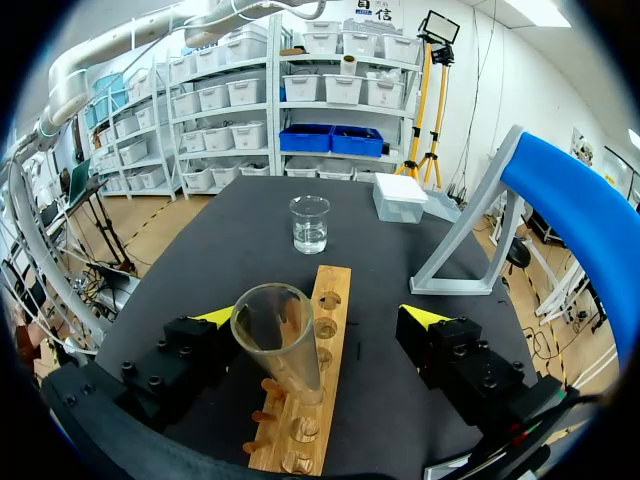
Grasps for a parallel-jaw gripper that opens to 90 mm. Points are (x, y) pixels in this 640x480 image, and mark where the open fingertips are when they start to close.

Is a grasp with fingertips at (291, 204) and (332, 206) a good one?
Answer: No

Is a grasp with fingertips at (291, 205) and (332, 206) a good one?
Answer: No

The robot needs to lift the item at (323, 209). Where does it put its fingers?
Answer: [[284, 221], [335, 220]]

